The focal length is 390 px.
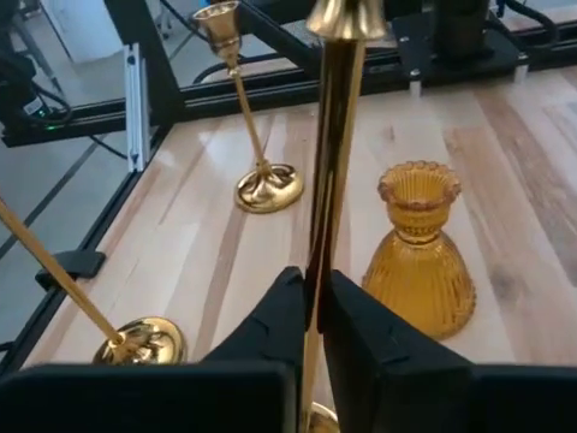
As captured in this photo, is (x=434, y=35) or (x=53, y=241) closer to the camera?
(x=434, y=35)

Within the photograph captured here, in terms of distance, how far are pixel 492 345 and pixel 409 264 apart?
0.07 metres

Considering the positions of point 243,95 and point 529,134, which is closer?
point 243,95

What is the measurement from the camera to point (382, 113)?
0.43 m

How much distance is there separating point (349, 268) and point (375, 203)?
0.07 m

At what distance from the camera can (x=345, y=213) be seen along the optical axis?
0.32m

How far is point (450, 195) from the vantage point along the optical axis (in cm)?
18.6

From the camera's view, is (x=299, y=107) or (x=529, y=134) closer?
(x=529, y=134)

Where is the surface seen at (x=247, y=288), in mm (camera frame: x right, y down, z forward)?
(-31, 53, 287)

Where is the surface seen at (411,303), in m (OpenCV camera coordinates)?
(0.070, 0.050, 0.224)

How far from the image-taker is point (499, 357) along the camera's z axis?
0.21m

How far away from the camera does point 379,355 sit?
6.1 centimetres

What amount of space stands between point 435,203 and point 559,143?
21.9 cm

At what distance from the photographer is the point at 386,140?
0.39m

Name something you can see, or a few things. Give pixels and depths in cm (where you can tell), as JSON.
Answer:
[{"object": "amber holder", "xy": [418, 251], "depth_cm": 21.3}, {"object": "cup", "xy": [345, 18]}]

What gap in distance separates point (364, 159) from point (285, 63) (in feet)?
0.88

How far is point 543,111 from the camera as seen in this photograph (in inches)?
14.47

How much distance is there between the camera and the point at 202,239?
33.7 cm
